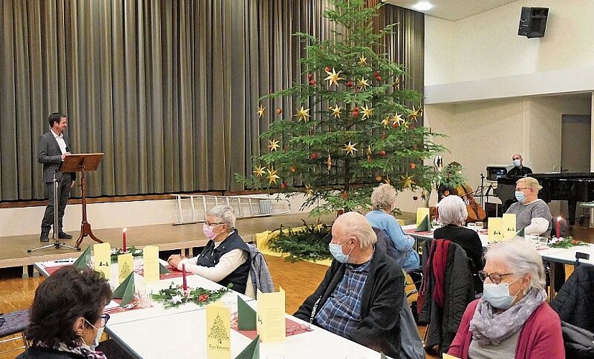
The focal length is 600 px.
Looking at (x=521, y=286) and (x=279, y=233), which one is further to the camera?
(x=279, y=233)

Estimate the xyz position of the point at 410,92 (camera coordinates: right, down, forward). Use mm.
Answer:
(1574, -1210, 8375)

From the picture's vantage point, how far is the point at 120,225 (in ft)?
30.3

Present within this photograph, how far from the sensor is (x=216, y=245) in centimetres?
395

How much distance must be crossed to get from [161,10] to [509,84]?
6811mm

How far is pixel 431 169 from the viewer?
857 cm

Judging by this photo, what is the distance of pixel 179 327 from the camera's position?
2.69 metres

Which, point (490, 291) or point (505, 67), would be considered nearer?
point (490, 291)

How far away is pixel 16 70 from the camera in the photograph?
8.20 m

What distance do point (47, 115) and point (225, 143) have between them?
2880mm

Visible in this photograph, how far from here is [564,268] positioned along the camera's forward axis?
564 centimetres

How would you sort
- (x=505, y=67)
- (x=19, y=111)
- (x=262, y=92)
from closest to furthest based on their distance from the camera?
(x=19, y=111)
(x=262, y=92)
(x=505, y=67)

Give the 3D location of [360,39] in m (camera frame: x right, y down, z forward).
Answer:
(0.86, -1.91, 8.21)

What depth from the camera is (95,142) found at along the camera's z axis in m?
8.91

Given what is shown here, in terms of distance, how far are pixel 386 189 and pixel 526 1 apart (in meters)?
8.78

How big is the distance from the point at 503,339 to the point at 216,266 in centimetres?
183

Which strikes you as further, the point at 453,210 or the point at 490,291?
the point at 453,210

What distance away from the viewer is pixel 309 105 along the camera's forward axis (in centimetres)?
1097

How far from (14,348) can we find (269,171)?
440 centimetres

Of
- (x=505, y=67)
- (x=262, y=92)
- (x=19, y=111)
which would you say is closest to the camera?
(x=19, y=111)

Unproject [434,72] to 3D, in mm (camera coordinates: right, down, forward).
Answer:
(3103, -2416, 13586)

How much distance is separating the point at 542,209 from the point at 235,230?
9.88ft

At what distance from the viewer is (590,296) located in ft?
9.77
